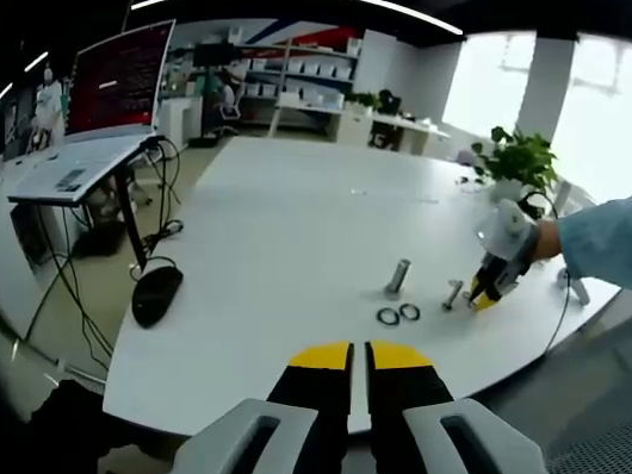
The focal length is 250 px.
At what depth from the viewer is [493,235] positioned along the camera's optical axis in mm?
267

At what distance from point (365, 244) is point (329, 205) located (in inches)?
6.68

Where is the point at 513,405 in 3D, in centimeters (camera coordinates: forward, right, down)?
(20.5, 25.4, 23.9)

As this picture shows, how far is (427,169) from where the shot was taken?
1.063m

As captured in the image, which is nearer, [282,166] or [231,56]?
[282,166]

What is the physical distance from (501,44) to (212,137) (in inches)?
186.69

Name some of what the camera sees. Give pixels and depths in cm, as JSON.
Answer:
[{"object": "small threaded stud", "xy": [453, 293], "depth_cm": 34.4}, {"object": "black mouse", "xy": [155, 292], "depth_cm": 30.3}, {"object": "large bolt", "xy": [397, 274], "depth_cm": 36.6}]

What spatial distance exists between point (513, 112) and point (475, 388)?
339.0 cm

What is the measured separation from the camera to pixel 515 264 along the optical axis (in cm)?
27.4

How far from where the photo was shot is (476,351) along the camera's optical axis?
0.289 meters

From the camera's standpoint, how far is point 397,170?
0.962 metres

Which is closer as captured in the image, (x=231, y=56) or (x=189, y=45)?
(x=231, y=56)

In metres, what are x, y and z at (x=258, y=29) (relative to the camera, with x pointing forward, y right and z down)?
(4.208, -1.560, -4.665)

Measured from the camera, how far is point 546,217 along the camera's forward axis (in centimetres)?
84.7

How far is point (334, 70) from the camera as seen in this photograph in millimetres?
4647

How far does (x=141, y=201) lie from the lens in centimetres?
207.7

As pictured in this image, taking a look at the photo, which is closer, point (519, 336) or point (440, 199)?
point (519, 336)

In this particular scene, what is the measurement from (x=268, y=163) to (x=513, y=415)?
2.980 ft
